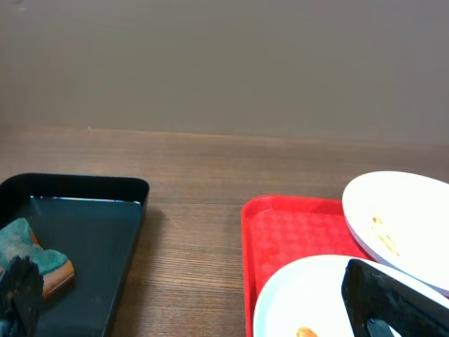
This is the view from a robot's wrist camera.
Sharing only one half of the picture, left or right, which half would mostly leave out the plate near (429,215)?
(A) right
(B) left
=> (B)
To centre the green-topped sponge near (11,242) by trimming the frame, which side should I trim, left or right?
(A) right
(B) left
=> (A)
